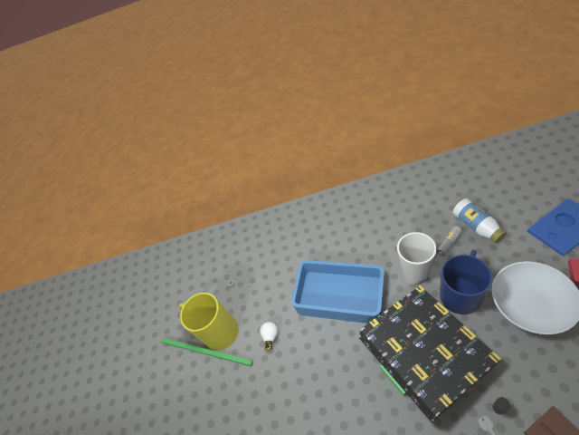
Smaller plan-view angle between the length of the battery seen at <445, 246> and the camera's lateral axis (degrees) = 48
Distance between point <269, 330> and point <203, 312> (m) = 0.149
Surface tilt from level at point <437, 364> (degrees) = 9
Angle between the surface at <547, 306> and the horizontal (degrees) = 1
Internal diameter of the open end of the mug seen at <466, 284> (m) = 0.076
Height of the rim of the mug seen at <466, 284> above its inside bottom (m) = 0.084
